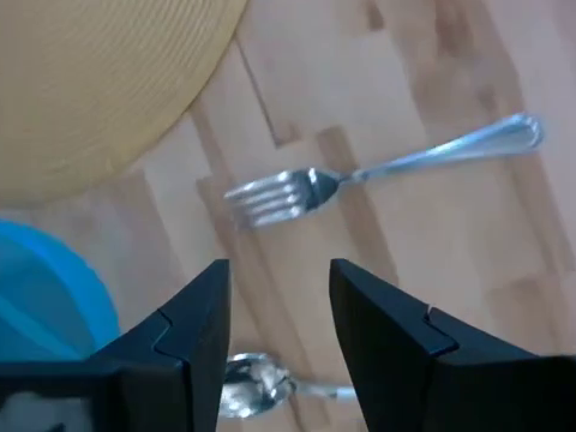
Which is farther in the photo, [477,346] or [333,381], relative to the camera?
[333,381]

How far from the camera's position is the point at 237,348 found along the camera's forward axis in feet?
0.847

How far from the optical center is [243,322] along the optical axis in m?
0.256

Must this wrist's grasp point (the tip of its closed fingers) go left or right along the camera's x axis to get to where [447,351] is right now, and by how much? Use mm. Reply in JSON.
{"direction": "right", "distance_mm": 25}

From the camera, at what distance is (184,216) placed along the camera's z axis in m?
0.251

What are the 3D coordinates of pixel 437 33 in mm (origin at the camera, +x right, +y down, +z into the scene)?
(87, -108, 237)

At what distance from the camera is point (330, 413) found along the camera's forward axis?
260mm

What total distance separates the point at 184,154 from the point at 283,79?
0.078 meters

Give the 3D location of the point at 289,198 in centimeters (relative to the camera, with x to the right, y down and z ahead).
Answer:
(0.1, -1.1, 24.8)

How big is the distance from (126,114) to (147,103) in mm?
15

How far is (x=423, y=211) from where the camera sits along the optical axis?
247 mm

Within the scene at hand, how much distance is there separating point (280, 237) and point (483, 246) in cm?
12.3

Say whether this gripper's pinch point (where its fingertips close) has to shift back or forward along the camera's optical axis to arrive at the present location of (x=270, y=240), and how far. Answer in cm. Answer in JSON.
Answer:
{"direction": "forward", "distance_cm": 14.1}

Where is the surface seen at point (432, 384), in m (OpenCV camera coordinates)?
(0.023, 0.027, 0.065)

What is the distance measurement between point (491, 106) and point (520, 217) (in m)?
0.068

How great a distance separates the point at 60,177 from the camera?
24.9 centimetres

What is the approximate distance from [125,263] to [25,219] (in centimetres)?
7.8

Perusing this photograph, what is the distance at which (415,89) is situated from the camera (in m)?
0.240

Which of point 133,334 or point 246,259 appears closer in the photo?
point 133,334

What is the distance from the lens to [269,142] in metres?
0.246

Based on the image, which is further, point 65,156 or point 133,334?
point 65,156

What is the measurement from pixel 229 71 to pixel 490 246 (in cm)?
19.2

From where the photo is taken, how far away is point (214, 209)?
0.821 ft

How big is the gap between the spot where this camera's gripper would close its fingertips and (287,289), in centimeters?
14.7

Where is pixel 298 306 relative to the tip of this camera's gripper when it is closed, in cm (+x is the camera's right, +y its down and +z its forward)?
(0.6, 4.0, 14.4)
